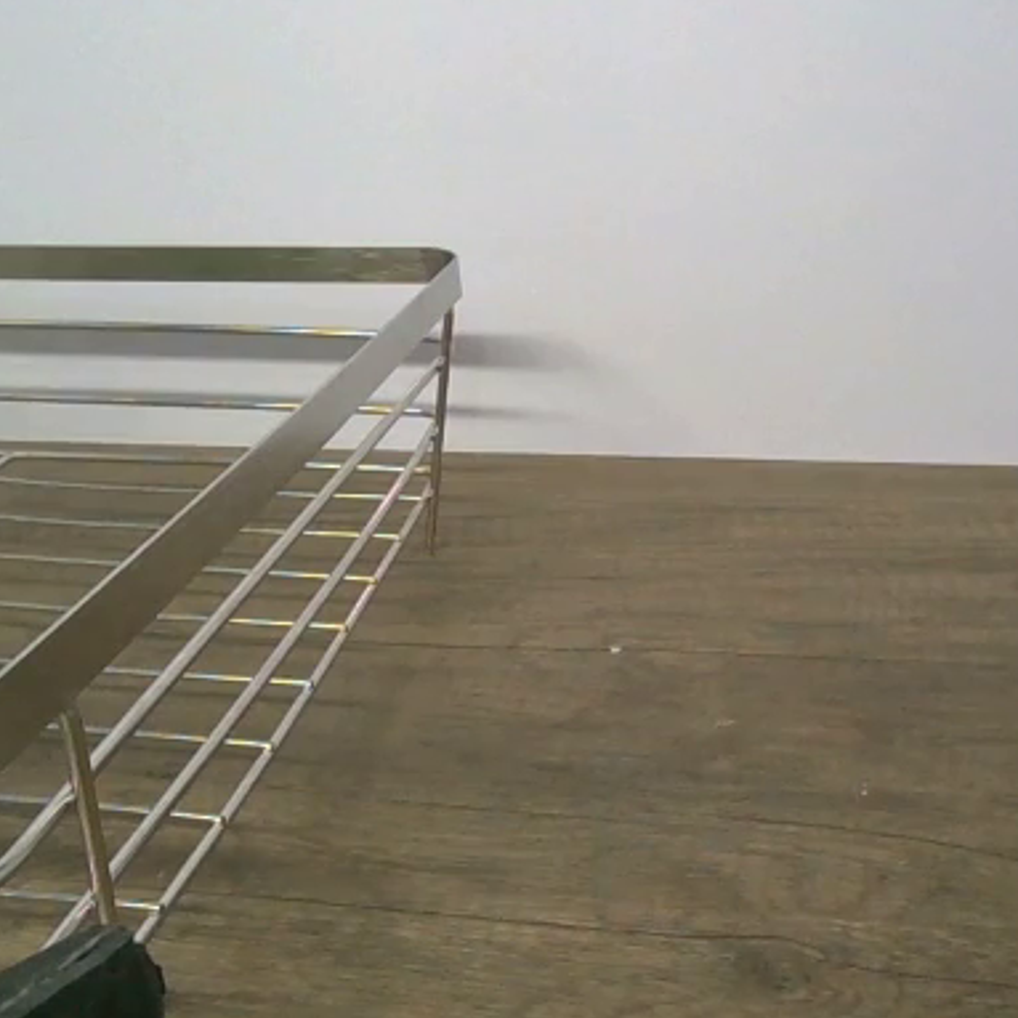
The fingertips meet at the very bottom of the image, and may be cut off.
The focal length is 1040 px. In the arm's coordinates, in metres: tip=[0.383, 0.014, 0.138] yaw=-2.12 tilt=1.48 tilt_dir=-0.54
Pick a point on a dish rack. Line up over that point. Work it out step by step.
Dish rack: at (57, 649)
Going straight down, the gripper lands: below the image
Offset right in the image ≈ -0.097 m
Offset up in the image ≈ 0.078 m
Image right, in the arm's axes = (cos(yaw), sin(yaw)) = (cos(-2.12), sin(-2.12)) = (-0.522, -0.853)
Image up, in the arm's axes = (-sin(yaw), cos(yaw)) = (0.853, -0.522)
Move = offset right × image right + offset up × image up = -0.097 × (-0.522, -0.853) + 0.078 × (0.853, -0.522) = (0.117, 0.042) m
Target = tip + move = (0.383, 0.014) + (0.117, 0.042) = (0.500, 0.056) m
Length of the move = √(0.117² + 0.042²) = 0.124 m
Lined up before the move (within 0.02 m)? 0.124 ≥ 0.02, so no
